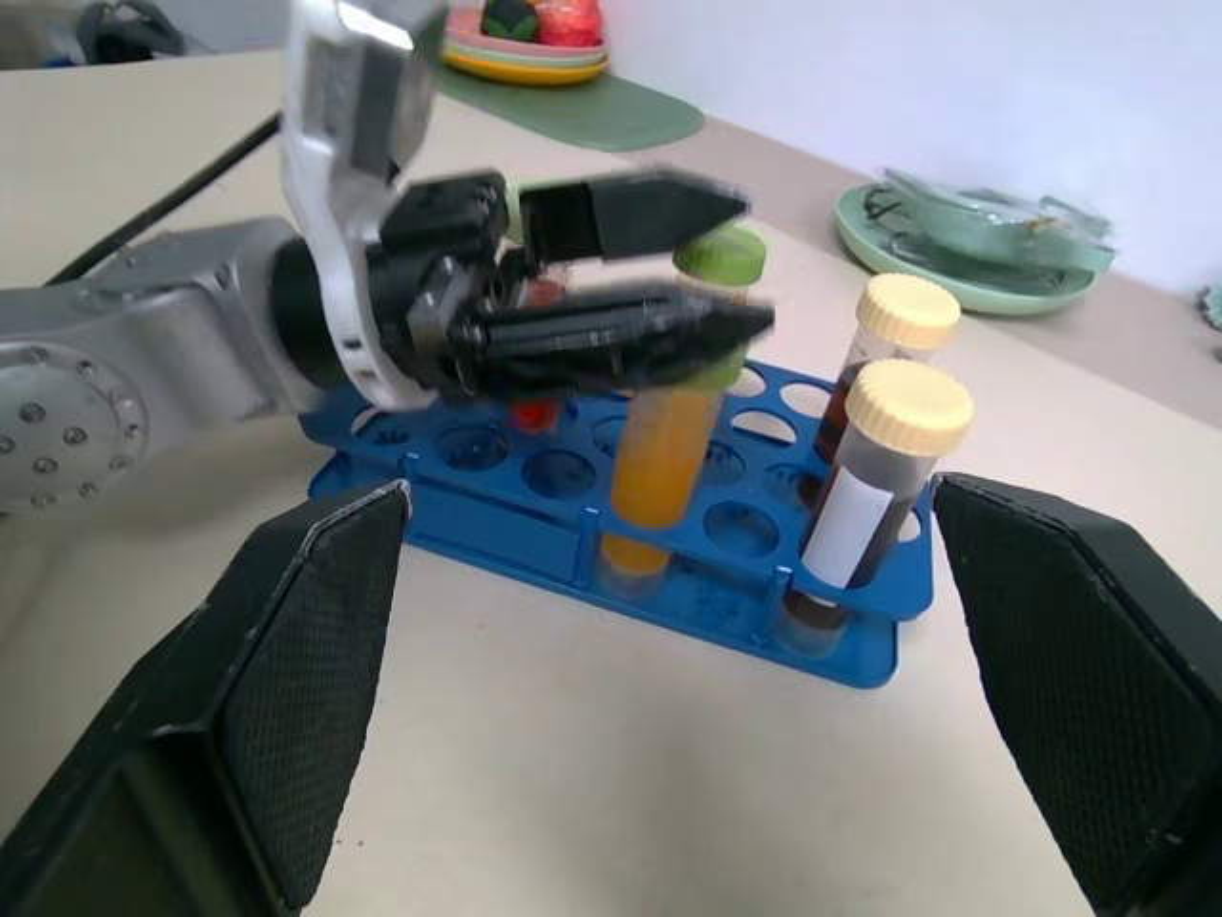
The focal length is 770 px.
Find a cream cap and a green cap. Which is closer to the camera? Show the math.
Cream cap: at (913, 409), depth ≈ 20.9 cm
Green cap: at (728, 256), depth ≈ 26.4 cm
Depths: 20.9 < 26.4
Answer: cream cap
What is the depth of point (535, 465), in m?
0.285
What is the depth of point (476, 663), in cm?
26.4
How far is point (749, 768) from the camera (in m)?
0.246
